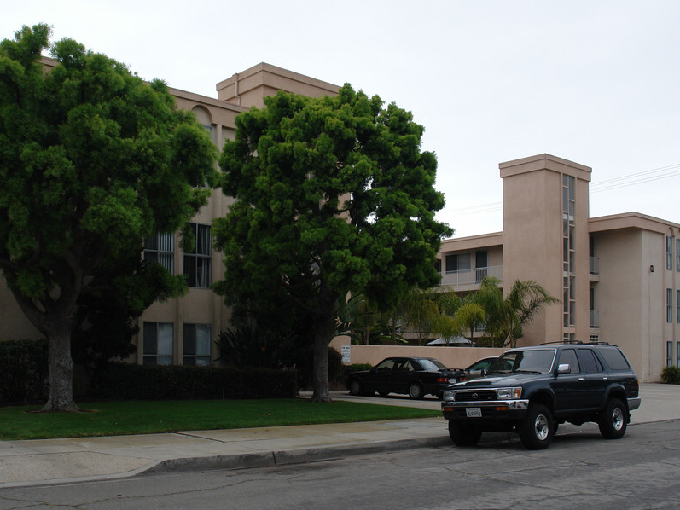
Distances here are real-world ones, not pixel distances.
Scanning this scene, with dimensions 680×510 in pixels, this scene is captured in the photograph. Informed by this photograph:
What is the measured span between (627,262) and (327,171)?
31775 millimetres

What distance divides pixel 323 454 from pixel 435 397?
13.9 meters

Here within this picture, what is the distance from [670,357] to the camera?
48393 mm

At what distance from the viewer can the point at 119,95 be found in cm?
1603

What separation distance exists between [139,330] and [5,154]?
8911 mm

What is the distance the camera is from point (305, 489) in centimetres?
968

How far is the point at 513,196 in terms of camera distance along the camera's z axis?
151 ft

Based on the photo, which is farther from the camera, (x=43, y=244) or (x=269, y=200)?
(x=269, y=200)

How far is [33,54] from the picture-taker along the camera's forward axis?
15675 millimetres

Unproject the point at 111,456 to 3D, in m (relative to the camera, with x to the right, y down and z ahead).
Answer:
(-3.46, 3.06, 11.73)

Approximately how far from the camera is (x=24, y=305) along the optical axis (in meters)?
17.2

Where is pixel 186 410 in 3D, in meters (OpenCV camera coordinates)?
(-3.58, 3.63, 18.15)

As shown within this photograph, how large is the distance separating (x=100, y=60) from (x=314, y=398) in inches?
449

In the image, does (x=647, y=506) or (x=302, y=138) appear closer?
(x=647, y=506)

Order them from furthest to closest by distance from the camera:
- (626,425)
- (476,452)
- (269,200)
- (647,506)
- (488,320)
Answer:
(488,320) → (269,200) → (626,425) → (476,452) → (647,506)

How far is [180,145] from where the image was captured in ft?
53.5

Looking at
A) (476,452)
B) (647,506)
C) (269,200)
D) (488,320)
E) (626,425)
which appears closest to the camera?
(647,506)

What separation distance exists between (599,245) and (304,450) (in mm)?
39890

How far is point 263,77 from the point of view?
27891mm

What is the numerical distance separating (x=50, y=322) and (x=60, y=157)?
14.1 feet

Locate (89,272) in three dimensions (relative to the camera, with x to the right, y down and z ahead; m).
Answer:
(-5.70, 0.40, 17.53)

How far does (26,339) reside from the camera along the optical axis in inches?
807

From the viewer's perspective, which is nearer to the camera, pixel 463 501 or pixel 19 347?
pixel 463 501
